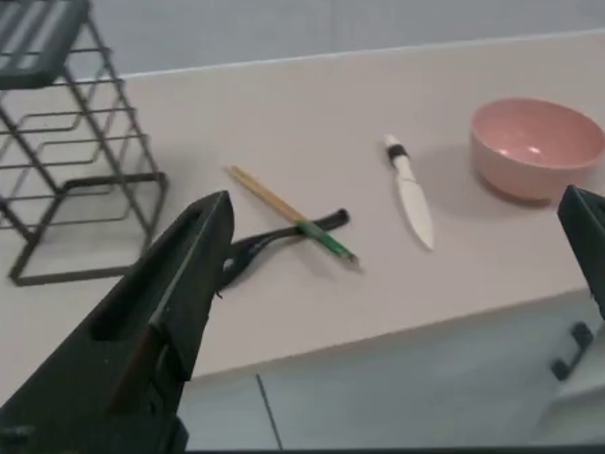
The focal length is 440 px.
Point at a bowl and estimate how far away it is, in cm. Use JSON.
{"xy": [536, 143], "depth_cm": 53.9}
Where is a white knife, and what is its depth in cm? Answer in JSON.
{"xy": [411, 193], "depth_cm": 48.1}
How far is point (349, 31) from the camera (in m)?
0.774
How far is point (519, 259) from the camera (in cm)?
42.1
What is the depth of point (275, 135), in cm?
58.5
